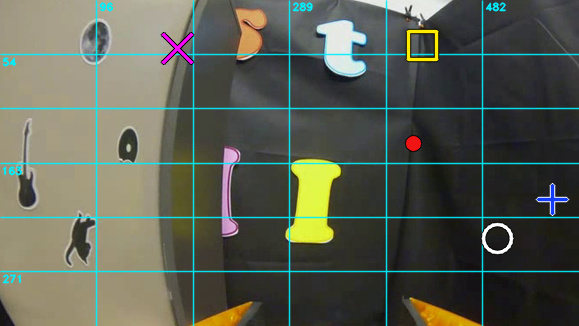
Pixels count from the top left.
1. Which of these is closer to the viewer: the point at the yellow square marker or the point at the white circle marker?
point at the white circle marker
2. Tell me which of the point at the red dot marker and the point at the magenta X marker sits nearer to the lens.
point at the magenta X marker
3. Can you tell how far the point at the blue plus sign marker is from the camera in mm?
378
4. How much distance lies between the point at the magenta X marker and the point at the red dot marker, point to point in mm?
830
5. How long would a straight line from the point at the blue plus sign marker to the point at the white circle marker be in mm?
187
